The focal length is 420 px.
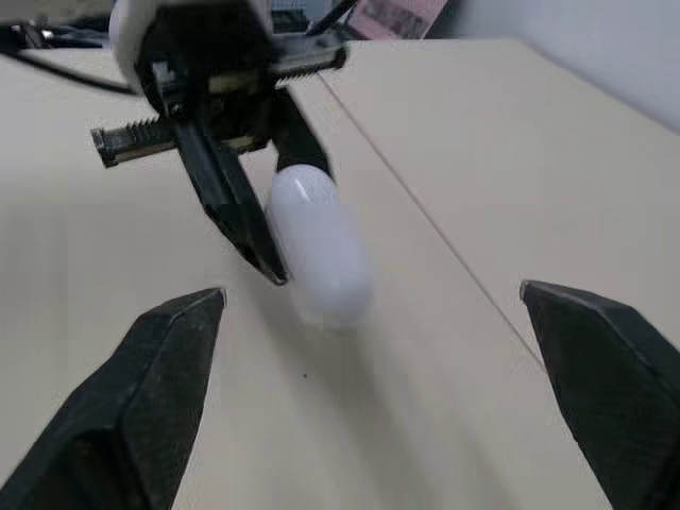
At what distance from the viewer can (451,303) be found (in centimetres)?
28.1

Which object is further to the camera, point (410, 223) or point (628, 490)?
point (410, 223)

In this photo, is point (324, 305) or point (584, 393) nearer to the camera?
point (584, 393)

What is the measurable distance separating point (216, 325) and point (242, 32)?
0.350 ft

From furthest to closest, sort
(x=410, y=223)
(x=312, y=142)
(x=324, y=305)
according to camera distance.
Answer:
(x=410, y=223) > (x=312, y=142) > (x=324, y=305)

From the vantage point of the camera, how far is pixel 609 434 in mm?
70

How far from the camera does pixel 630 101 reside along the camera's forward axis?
592 millimetres

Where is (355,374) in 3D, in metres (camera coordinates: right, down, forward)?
(0.008, 0.066, 0.234)

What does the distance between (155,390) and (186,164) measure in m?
0.100

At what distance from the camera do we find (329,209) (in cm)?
12.9

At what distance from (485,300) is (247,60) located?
217 millimetres

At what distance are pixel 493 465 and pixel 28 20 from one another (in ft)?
0.914

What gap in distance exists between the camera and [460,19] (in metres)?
0.862

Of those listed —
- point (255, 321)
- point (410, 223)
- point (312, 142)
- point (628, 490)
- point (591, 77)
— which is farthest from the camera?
point (591, 77)

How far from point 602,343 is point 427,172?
1.107 feet

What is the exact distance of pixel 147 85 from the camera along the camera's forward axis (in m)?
0.160

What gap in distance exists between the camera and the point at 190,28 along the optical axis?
0.452ft

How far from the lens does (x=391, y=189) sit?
0.366 metres

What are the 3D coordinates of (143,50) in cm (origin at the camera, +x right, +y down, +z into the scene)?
(-7.4, -7.8, 15.4)

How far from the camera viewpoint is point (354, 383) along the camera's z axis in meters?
0.230

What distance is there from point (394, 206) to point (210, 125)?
0.220m

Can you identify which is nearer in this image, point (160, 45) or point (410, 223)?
point (160, 45)

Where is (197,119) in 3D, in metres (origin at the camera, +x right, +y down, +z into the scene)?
(-0.051, -0.049, 0.147)
